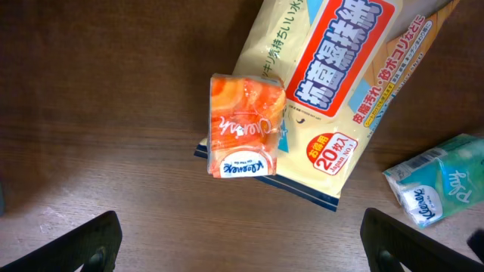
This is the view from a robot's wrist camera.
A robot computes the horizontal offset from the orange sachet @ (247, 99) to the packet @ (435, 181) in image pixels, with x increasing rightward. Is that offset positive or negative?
positive
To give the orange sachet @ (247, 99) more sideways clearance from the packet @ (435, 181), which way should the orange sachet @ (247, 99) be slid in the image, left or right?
left
